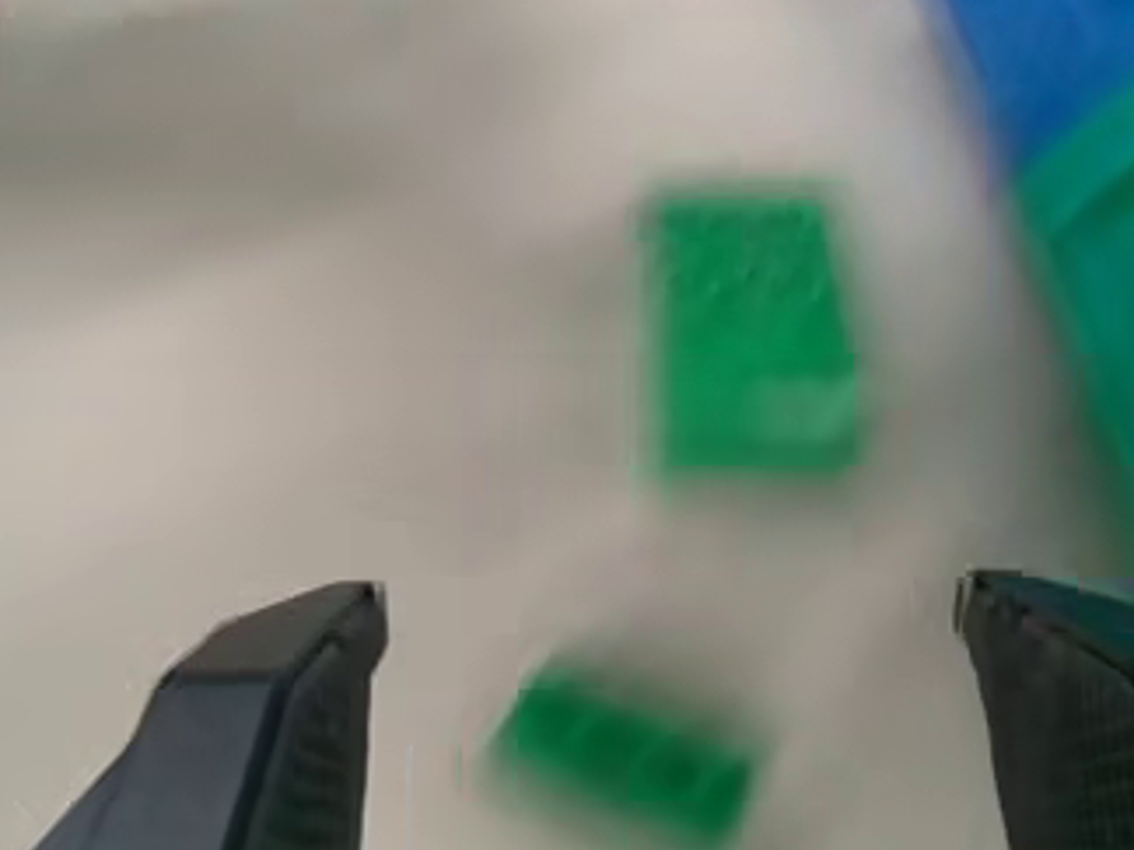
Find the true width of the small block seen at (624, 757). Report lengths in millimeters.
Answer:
15 mm
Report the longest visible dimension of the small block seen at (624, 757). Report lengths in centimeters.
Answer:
3.2 cm
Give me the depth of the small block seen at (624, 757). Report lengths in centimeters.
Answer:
17.6 cm
